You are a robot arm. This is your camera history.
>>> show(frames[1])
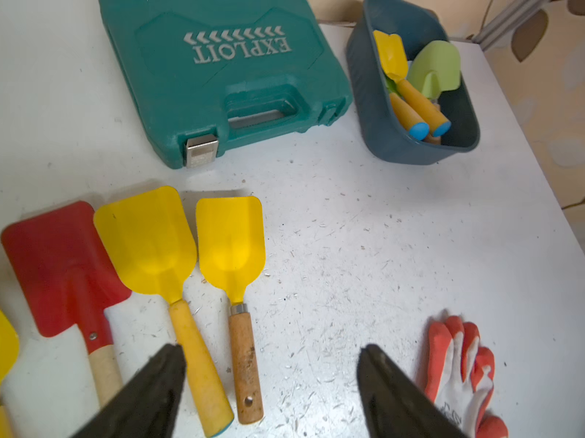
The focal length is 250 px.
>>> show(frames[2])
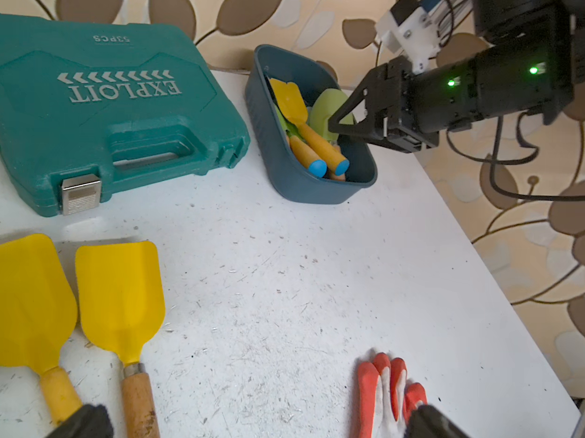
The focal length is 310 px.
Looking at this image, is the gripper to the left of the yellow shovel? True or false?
false
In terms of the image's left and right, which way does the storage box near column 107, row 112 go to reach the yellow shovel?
left
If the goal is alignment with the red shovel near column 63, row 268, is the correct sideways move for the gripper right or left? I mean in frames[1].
left
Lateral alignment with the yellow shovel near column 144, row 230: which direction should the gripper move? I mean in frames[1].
left
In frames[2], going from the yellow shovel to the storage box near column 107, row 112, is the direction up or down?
up
